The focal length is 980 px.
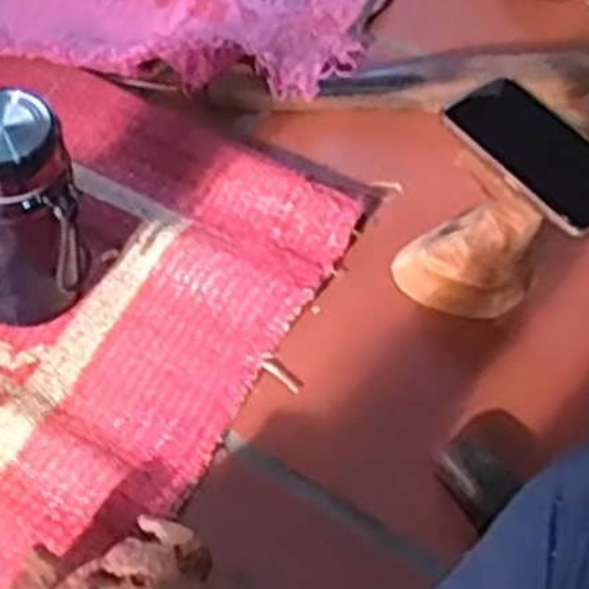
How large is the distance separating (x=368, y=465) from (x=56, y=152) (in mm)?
352

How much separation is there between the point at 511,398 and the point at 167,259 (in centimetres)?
31.7

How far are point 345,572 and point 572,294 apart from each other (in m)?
0.334

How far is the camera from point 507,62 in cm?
99.5

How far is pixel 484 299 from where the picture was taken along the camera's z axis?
2.898 ft

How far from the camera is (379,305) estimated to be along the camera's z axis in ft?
2.928

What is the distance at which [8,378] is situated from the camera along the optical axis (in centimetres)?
80.8

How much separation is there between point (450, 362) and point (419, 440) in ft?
0.254

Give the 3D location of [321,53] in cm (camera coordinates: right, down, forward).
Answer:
(2.8, -25.3, 102.3)

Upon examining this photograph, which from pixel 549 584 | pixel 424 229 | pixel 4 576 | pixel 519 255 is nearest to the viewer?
pixel 549 584

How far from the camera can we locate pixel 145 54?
99.1 centimetres

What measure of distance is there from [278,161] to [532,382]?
31.1 centimetres

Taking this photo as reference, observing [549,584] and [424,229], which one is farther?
[424,229]

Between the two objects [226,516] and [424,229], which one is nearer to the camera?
[226,516]

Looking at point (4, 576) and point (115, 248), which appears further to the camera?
point (115, 248)

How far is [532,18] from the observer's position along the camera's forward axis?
3.895ft

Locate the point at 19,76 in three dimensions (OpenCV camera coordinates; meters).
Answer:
(-0.290, -0.231, 0.994)

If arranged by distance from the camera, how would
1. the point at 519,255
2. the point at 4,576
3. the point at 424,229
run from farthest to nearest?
1. the point at 424,229
2. the point at 519,255
3. the point at 4,576

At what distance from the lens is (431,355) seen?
2.825 feet

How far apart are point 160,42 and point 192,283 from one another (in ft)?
0.890

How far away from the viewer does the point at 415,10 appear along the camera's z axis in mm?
1244

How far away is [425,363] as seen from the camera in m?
0.857

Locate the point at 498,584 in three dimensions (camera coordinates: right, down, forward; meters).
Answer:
(0.104, 0.151, 0.548)
